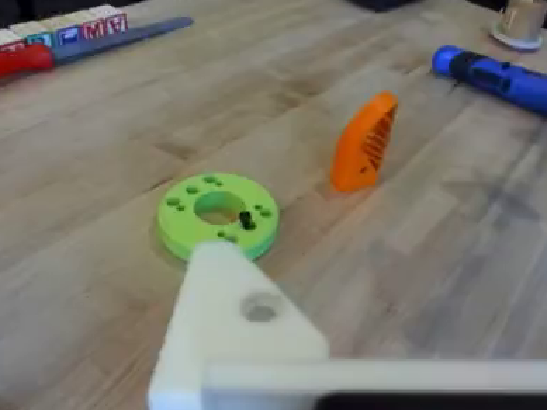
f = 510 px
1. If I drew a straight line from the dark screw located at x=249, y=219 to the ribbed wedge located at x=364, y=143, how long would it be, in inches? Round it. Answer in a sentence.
The dark screw located at x=249, y=219 and the ribbed wedge located at x=364, y=143 sit about 5 inches from each other.
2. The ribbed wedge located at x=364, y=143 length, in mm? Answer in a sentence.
Measured end to end, the ribbed wedge located at x=364, y=143 is approximately 90 millimetres.
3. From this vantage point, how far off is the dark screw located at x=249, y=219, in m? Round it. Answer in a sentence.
The estimated depth of the dark screw located at x=249, y=219 from the camera is 0.38 metres.
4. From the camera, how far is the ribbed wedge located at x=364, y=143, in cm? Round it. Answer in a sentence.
From where the picture was taken, the ribbed wedge located at x=364, y=143 is about 43 centimetres away.
